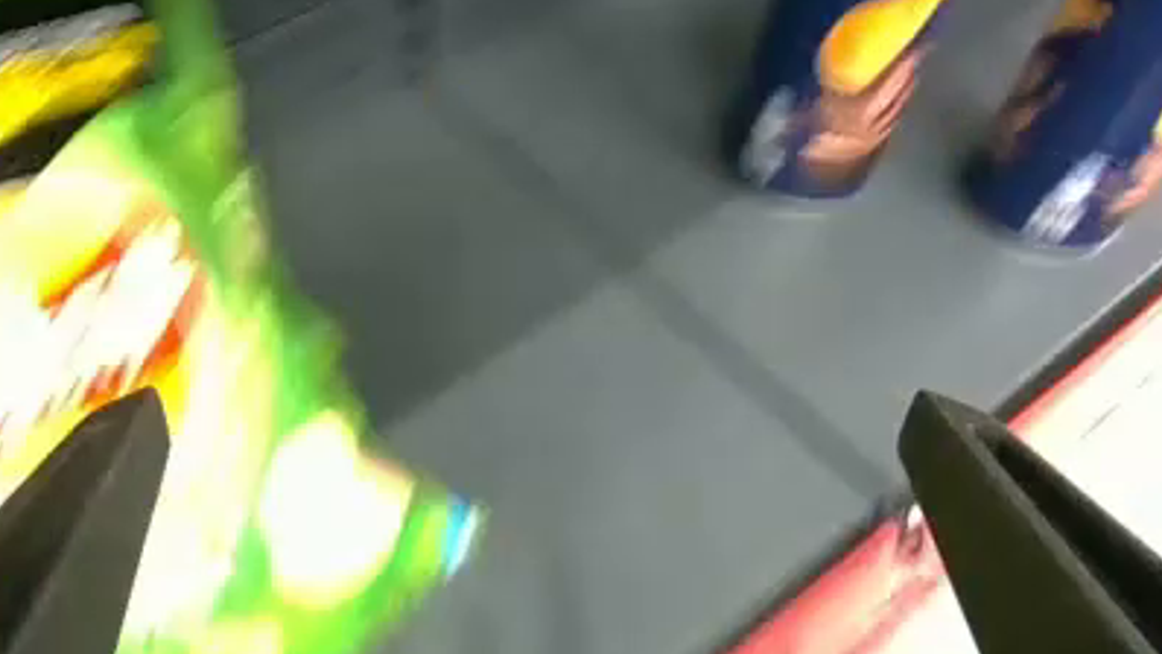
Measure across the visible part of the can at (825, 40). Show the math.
Physical span: about 5.9 cm
Endpoints: (767, 21), (914, 70)
Span in pixels = sqrt((914 - 767)^2 + (70 - 21)^2) = 155 px
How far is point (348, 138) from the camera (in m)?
0.460
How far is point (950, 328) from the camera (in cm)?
39.1
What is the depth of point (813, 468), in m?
0.361
